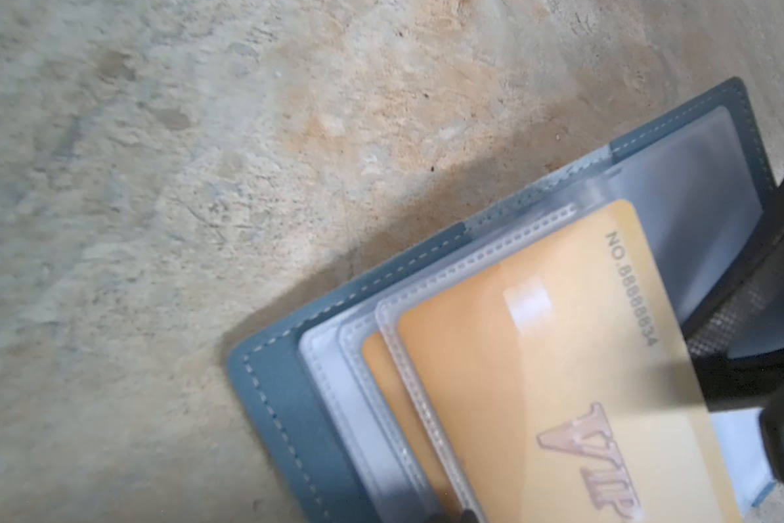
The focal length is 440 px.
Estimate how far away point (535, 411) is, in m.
0.09
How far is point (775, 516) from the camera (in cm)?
18.0
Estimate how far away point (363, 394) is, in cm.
9.1
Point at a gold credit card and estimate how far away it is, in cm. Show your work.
Position in the image: (547, 349)
Endpoints: (471, 486), (696, 379)
Size in the image = √((696 − 471)² + (486 − 379)²) = 249 px
Actual size ≈ 5.3 cm
Distance = focal length × actual size / size in the image = 440 × 5.3 / 249 = 9.4 cm
